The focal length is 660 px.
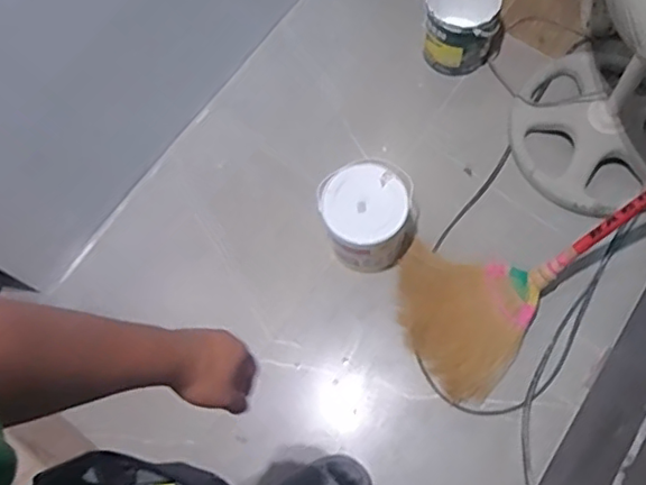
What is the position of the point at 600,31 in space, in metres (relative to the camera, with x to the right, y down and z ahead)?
(0.684, -0.519, 1.559)

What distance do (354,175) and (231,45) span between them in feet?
1.587

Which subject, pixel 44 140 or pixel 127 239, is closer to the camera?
pixel 44 140

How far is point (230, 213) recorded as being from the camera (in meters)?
1.557

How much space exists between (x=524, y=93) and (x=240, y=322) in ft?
2.807

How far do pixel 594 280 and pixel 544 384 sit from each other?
0.857 ft

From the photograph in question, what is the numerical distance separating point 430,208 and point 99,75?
2.437 ft

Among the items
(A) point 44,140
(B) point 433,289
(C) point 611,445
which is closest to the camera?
(C) point 611,445

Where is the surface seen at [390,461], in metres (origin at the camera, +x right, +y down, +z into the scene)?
(0.141, 0.440, 1.352)

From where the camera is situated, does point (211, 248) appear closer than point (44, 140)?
No

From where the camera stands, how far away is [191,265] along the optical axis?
5.013ft

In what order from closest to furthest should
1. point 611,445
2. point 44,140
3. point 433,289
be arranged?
1. point 611,445
2. point 44,140
3. point 433,289

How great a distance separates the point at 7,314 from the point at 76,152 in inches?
38.41

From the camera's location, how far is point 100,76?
126.1 cm

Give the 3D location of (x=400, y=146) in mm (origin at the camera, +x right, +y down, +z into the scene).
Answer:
(189, -232, 1559)

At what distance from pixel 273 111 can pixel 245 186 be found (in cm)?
20.2

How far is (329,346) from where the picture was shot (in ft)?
4.701

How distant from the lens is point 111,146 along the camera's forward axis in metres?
1.398

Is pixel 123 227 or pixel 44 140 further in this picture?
pixel 123 227

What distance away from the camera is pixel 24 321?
17.27 inches

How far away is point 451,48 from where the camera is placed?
150.2 centimetres

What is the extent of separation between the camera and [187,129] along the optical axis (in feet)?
5.338

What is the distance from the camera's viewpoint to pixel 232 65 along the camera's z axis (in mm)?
1600
